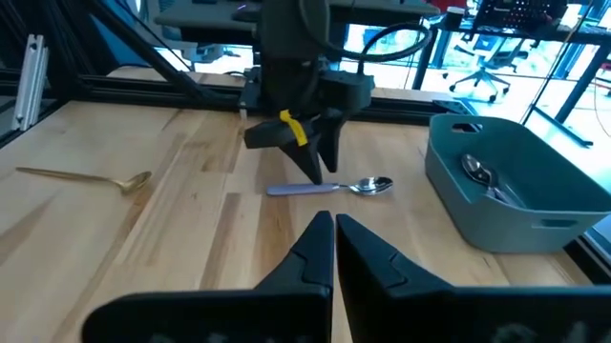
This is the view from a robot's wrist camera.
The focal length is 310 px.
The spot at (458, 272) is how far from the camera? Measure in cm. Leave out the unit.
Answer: 32.5
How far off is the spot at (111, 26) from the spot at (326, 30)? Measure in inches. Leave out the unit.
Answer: 15.6
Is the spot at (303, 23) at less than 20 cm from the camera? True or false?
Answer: False
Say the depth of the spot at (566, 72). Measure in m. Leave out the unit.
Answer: 3.134
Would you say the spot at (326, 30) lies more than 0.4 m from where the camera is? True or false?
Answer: False
